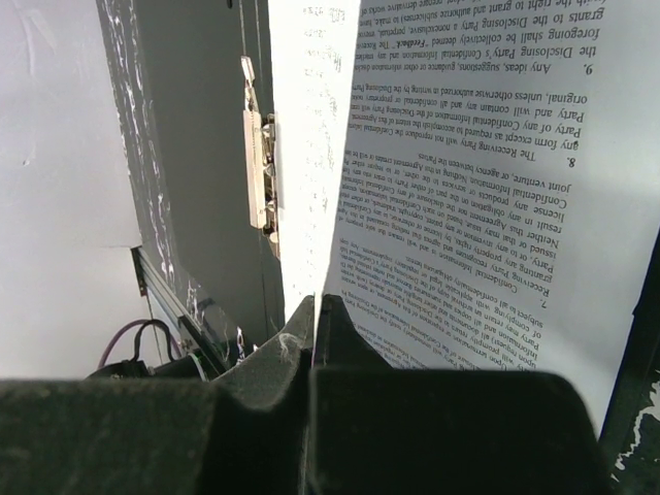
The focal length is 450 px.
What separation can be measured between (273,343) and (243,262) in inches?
11.06

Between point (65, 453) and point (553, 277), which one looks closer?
point (65, 453)

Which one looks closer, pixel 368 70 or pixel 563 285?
pixel 563 285

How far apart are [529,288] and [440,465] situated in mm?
138

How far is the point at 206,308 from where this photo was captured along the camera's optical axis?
20.10 inches

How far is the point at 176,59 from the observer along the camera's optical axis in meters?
0.39

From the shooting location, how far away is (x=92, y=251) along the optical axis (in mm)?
746

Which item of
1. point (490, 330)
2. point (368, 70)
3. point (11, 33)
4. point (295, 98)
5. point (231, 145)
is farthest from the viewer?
point (11, 33)

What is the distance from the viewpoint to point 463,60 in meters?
0.15

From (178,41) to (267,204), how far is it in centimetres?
19.4

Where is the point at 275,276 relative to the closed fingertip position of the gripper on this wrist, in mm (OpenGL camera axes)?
(-36, -2, -178)

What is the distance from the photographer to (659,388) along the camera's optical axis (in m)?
0.13

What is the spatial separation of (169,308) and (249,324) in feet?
1.09

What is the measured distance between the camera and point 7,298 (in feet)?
2.30

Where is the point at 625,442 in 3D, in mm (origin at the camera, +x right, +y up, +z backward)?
(95, -63, -138)

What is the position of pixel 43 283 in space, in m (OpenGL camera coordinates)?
(-0.456, -0.057, -0.722)

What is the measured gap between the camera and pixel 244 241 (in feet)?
1.18

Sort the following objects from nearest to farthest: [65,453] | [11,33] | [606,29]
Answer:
[65,453]
[606,29]
[11,33]

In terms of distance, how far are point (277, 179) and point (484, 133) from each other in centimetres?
15.1

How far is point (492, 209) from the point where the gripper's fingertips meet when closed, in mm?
70

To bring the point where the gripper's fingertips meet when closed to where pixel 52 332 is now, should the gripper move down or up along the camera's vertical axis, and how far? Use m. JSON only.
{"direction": "down", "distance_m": 0.124}

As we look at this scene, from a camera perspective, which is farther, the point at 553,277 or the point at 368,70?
the point at 368,70

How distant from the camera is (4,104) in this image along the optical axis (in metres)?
0.61

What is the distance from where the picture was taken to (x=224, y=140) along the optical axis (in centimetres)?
34.5

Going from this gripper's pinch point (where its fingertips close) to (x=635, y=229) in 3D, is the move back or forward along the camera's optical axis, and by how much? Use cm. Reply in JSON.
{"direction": "back", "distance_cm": 2.9}

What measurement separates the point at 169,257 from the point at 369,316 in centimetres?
43.0

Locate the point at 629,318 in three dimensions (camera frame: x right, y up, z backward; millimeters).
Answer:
(88, -21, -128)
